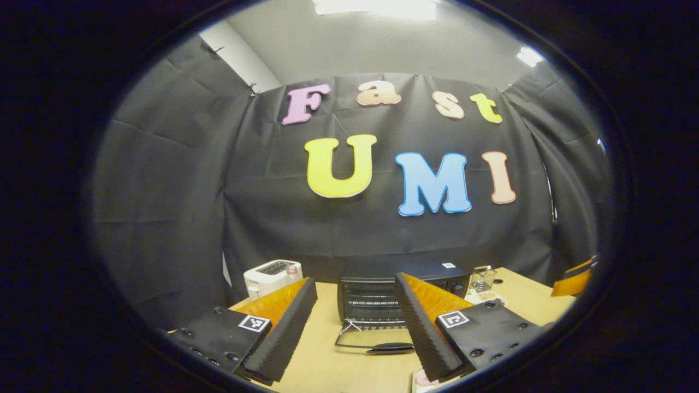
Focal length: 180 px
Is the point at (203, 177) nearer than 120 centimeters to the camera or not?
(1) No
(2) Yes
(2) Yes
Does the point at (304, 123) or the point at (489, 232) sit farther from the camera?
(1) the point at (304, 123)
(2) the point at (489, 232)
(1) the point at (304, 123)
I need to know which is nearer the camera, the point at (206, 156) or the point at (321, 70).
(1) the point at (206, 156)
(2) the point at (321, 70)
(1) the point at (206, 156)
I'd like the distance from the camera to the point at (366, 179).
(1) 130 centimeters
(2) 79 centimeters
(3) 48 centimeters
(4) 29 centimeters
(2) 79 centimeters
In this picture, how far from the camera is the point at (286, 236)?
(1) 152 centimeters
(2) 286 centimeters
(3) 81 centimeters
(4) 538 centimeters
(3) 81 centimeters
What is the Euclidean distance between the point at (206, 156) and the point at (203, 177)?
(1) 14 centimeters
(2) 7 centimeters
(3) 3 centimeters
(1) 14 centimeters
For the log: distance between the point at (489, 232) and the point at (286, 236)?
(1) 57 centimeters
(2) 32 centimeters
(3) 100 centimeters
(3) 100 centimeters
